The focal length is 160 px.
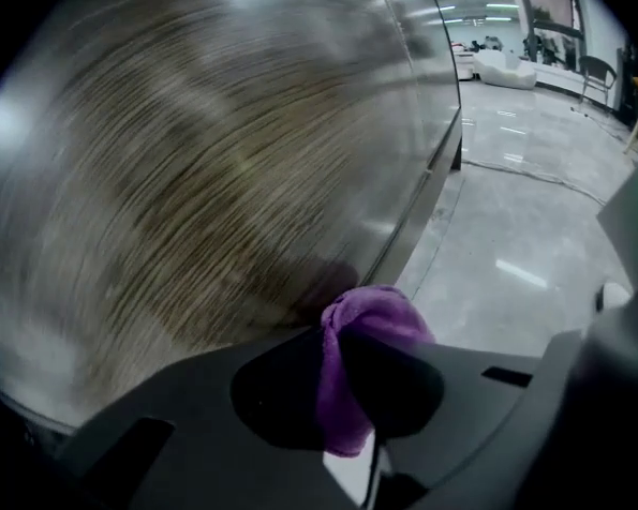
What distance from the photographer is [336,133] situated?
0.070 metres

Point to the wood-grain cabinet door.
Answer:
[194, 155]

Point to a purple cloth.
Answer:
(379, 304)

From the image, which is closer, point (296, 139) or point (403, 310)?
point (296, 139)

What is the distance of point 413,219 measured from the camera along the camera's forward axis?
0.585ft

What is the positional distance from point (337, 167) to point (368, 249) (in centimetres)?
7.0

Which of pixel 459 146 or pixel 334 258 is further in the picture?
pixel 459 146

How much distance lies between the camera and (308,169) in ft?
0.224

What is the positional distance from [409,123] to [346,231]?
0.125 m

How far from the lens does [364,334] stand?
0.280 ft

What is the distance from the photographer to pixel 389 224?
0.139 m

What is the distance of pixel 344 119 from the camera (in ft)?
0.227

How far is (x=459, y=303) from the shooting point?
0.249 meters

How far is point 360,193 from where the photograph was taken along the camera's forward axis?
0.098 metres

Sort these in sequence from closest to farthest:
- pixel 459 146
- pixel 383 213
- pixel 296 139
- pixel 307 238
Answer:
1. pixel 296 139
2. pixel 307 238
3. pixel 383 213
4. pixel 459 146

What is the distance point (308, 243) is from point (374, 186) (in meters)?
0.066

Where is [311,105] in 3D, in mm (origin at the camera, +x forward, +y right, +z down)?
(56, -4, -66)

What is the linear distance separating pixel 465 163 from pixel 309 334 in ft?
2.329

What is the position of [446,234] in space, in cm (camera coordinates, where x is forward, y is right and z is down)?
(32.8, 31.0, -4.9)
